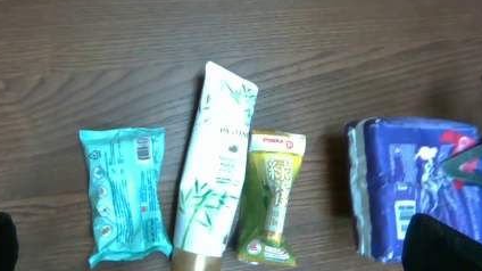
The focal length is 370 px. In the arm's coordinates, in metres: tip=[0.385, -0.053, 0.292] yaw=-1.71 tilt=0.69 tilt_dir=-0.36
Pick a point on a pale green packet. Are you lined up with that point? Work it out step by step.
Pale green packet: pixel (125, 152)
Where the gripper would land if it went straight down: (152, 196)
Offset right in the picture: about -0.028 m
Offset up in the picture: about 0.043 m
Picture right, in the arm's axes = (cos(yaw), sin(yaw)) = (cos(-1.71), sin(-1.71)) = (-0.139, -0.990)
Picture up, in the arm's axes = (-sin(yaw), cos(yaw)) = (0.990, -0.139)
Move = offset right * picture right + offset up * picture up = -0.028 * (-0.139, -0.990) + 0.043 * (0.990, -0.139) = (0.046, 0.022) m
Goal = tip + move = (0.385, -0.053) + (0.046, 0.022) = (0.431, -0.031) m
Length of the move = sqrt(0.046^2 + 0.022^2) = 0.051 m
Lined up (within 0.02 m)? 0.051 >= 0.02, so no
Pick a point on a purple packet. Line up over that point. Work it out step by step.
Purple packet: pixel (402, 186)
Where the gripper would land if it went straight down: (152, 196)
Offset right in the picture: about 0.221 m
Offset up in the picture: about 0.012 m
Picture right, in the arm's axes = (cos(yaw), sin(yaw)) = (cos(-1.71), sin(-1.71)) = (-0.139, -0.990)
Picture up, in the arm's axes = (-sin(yaw), cos(yaw)) = (0.990, -0.139)
Move = offset right * picture right + offset up * picture up = 0.221 * (-0.139, -0.990) + 0.012 * (0.990, -0.139) = (-0.019, -0.220) m
Goal = tip + move = (0.385, -0.053) + (-0.019, -0.220) = (0.366, -0.273) m
Length of the move = sqrt((-0.019)^2 + (-0.220)^2) = 0.221 m
Already lined up (within 0.02 m)? 0.221 >= 0.02, so no
